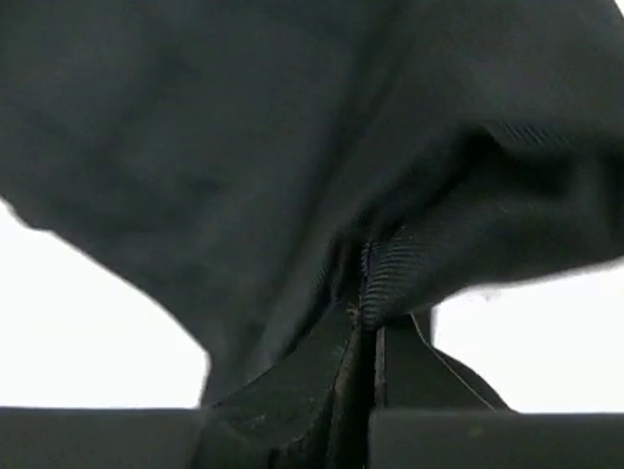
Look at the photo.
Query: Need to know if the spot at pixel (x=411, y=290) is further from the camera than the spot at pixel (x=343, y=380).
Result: yes
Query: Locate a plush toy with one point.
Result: no plush toy in view
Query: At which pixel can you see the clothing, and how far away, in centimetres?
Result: (x=273, y=50), 22.6 cm
